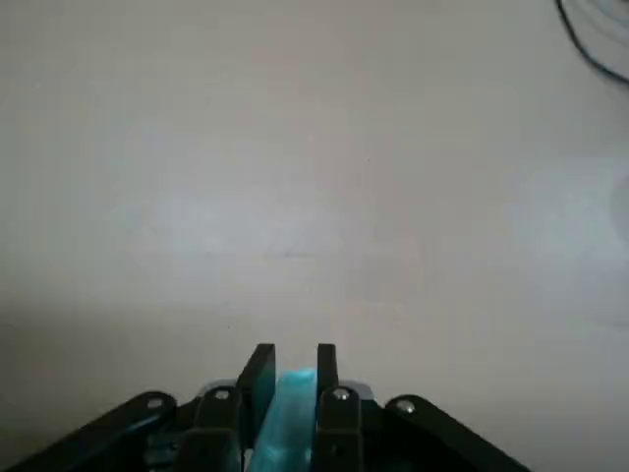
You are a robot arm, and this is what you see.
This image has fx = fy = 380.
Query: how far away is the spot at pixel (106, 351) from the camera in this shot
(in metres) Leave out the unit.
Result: 0.408
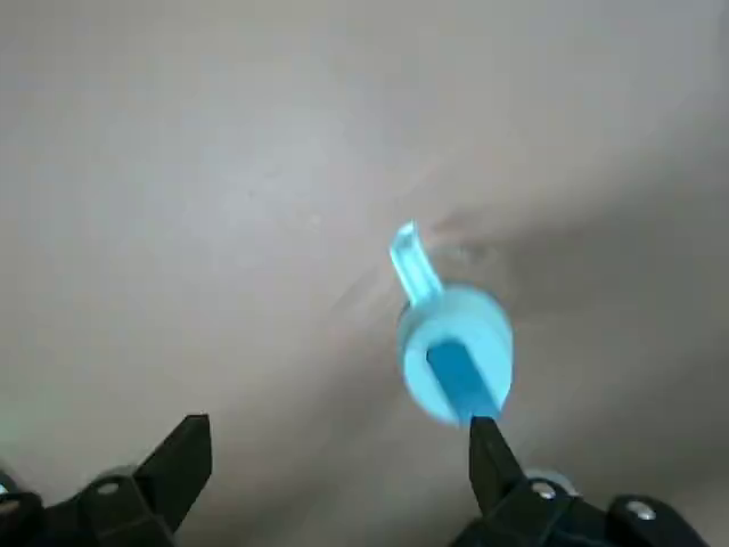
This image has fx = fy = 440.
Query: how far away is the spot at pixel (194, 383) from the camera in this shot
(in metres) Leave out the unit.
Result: 0.470
